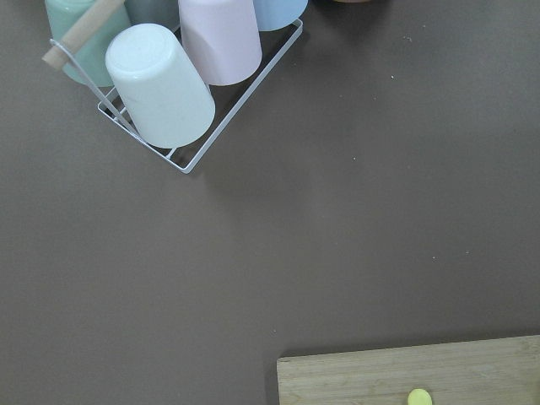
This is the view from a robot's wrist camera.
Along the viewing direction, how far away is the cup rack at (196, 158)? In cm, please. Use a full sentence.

The distance from the camera to the cup rack at (196, 158) is 43.7 centimeters.

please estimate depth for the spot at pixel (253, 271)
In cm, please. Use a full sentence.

From where the picture was taken, the spot at pixel (253, 271) is about 41.5 centimeters away.

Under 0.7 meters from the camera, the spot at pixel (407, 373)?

Yes

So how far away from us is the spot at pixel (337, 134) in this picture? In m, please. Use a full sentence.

Looking through the camera, the spot at pixel (337, 134) is about 0.447 meters away.

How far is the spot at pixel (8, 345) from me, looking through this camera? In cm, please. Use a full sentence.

The distance between the lens and the spot at pixel (8, 345) is 40.6 centimeters.

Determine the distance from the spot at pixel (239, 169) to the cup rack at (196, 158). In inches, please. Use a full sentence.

Measured point to point, the spot at pixel (239, 169) and the cup rack at (196, 158) are 1.9 inches apart.

